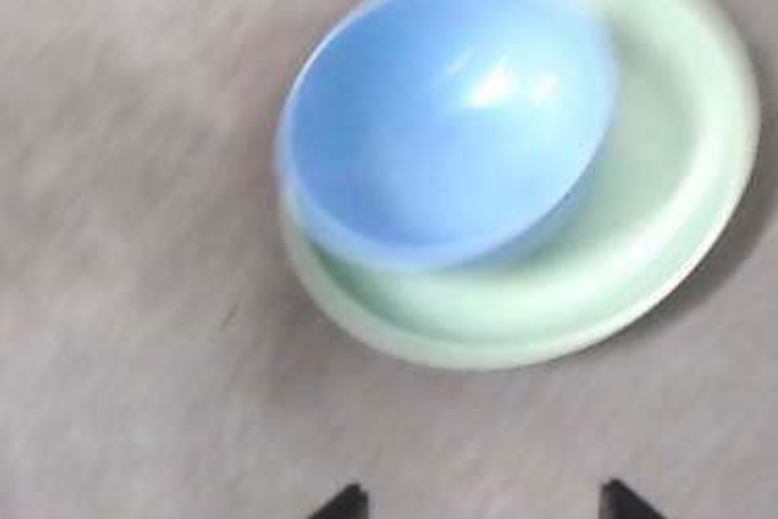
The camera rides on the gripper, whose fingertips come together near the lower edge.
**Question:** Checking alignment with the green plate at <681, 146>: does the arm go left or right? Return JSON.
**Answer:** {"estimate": "right"}

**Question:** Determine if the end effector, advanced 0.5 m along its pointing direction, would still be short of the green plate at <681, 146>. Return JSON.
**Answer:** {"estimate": false}

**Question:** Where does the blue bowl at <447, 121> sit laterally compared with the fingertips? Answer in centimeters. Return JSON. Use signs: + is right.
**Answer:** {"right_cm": -1.5}

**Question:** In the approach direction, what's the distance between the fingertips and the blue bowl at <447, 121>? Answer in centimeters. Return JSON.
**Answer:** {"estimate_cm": 31.6}

